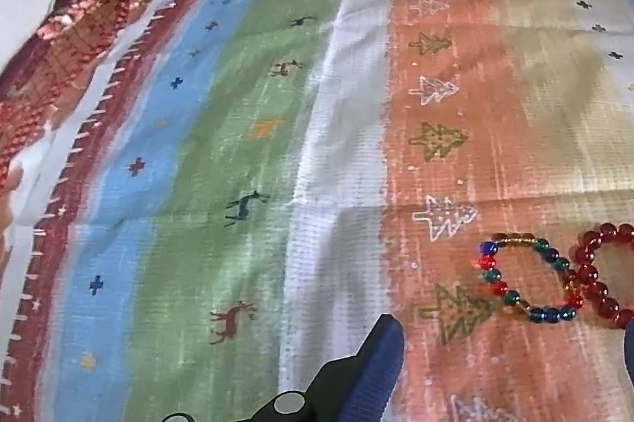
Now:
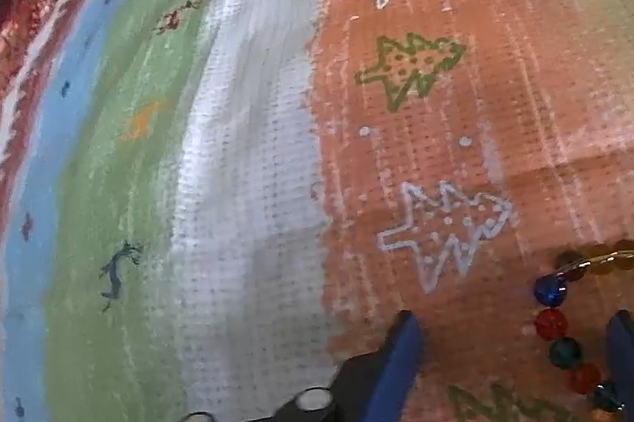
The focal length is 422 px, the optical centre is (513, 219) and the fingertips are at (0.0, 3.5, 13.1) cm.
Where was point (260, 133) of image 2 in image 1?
[352, 156]
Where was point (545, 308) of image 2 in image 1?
[486, 256]
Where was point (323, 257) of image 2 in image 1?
[382, 219]
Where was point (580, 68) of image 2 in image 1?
[522, 155]
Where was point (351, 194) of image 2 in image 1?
[400, 195]
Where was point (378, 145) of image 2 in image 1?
[417, 176]
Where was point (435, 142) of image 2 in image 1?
[445, 180]
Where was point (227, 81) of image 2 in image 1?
[328, 122]
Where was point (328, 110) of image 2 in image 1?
[392, 154]
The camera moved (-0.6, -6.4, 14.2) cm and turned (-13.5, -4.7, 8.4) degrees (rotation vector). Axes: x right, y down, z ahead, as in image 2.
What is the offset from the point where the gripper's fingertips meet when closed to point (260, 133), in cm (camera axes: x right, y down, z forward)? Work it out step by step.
In image 1: (352, 156)
Lens distortion: too large to triangulate
Depth: about 14.2 cm
Right of the camera: about -9.9 cm
Down from the camera: about -3.4 cm
From the fingertips = (right, down, depth) - fingertips = (-9.9, -3.4, 14.2) - (0.0, 3.5, 13.1) = (-9.9, -6.9, 1.1) cm
Between the fingers? no
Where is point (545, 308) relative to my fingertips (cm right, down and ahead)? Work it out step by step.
In image 1: (486, 256)
Lens distortion: small
With the camera's turn undone = (486, 256) rotated by (13.5, 4.7, -8.4) degrees = (519, 157)
Parallax in y = 157 - 308 = -151 px
Pixels from centre = 157 - 219 = -62 px
Depth = (focal length * move down - pixels from centre * move ahead) / parallax = (422 * (-6.4) - (-62) * 14.2) / (-151) = (-2700.8 - (-880.4)) / (-151) = -1820.4 / (-151) = 12.1 cm
Right of the camera = (x - centre x) * depth / focal length = (545 - 513) * 12.1 / 422 = 0.9 cm
Down from the camera = (y - centre y) * depth / focal length = (308 - 219) * 12.1 / 422 = 2.6 cm
From the fingertips = (right, down, depth) - fingertips = (0.9, 2.6, 12.1) - (0.0, 3.5, 13.1) = (0.9, -0.9, -1.0) cm
Between the fingers? maybe
